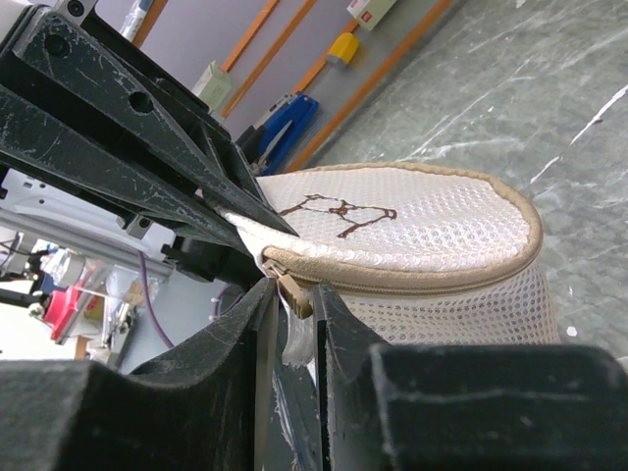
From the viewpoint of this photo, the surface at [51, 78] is 15.3 centimetres away.
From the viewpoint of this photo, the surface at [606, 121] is 34.1 centimetres away.
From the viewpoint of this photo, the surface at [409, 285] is 16.1 centimetres away.
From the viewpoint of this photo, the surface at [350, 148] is 59.9 centimetres away.
